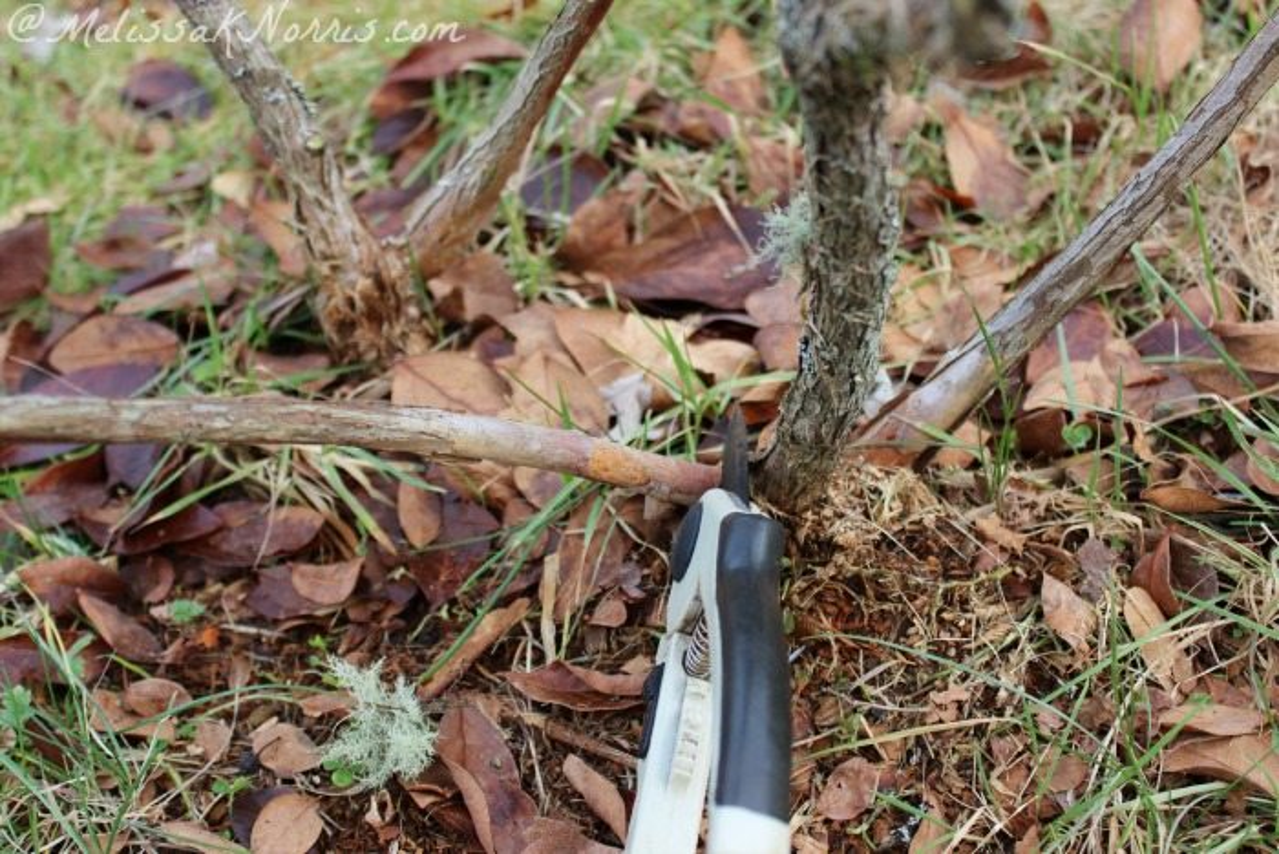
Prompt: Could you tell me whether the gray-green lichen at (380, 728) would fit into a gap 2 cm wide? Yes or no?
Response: no

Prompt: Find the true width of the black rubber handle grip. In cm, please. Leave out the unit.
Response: 1.9

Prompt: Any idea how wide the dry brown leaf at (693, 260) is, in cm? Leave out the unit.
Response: 3.9

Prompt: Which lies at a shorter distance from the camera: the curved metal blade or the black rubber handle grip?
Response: black rubber handle grip

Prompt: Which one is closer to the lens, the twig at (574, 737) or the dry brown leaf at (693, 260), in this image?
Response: twig

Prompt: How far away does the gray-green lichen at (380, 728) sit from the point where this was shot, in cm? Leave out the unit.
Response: 65.6

